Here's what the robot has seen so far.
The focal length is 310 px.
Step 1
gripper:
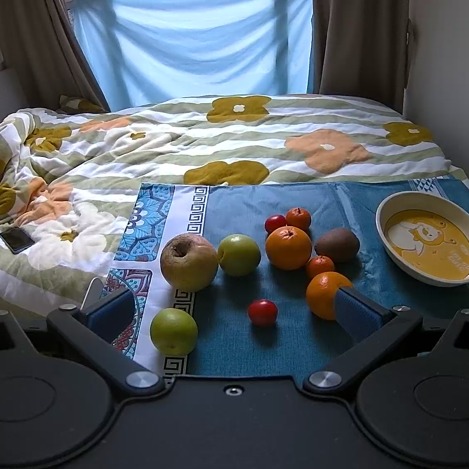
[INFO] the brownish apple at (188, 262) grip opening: 7.3 cm
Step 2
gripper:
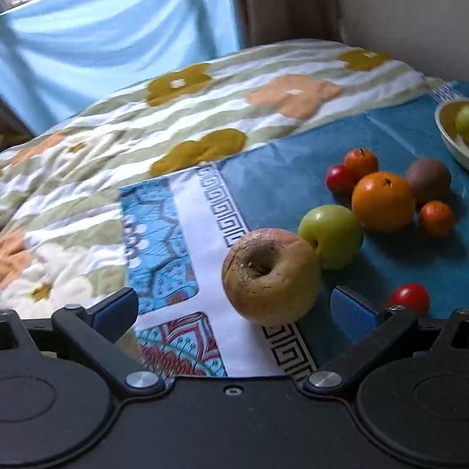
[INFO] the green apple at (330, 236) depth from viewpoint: 23.4 cm
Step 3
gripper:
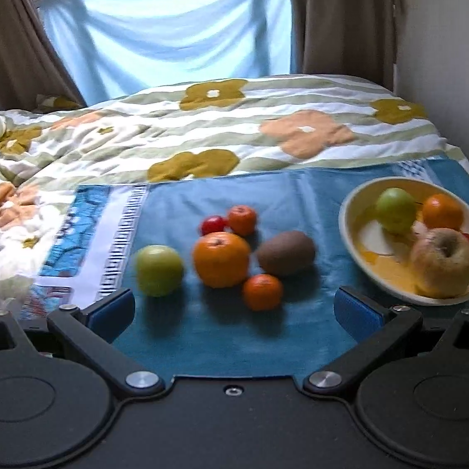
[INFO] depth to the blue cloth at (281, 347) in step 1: 32.6 cm
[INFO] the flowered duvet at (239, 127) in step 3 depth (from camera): 97.1 cm
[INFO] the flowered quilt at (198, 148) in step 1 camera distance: 109.5 cm
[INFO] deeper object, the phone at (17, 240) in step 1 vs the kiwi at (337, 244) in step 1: The phone
